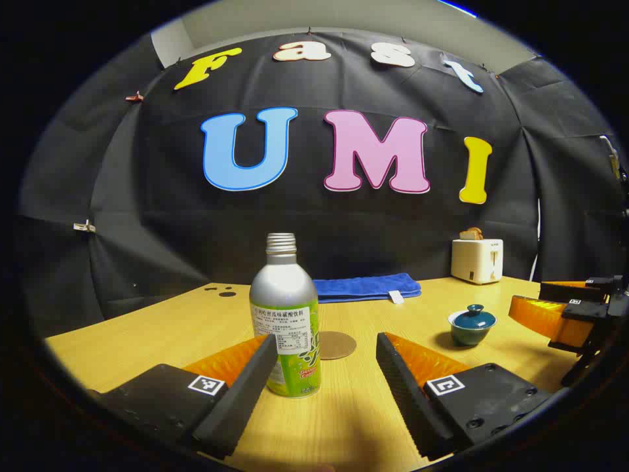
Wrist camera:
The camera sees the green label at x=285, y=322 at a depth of six inches.
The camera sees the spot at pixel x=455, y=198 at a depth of twenty-four inches.
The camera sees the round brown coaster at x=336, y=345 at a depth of eleven inches.
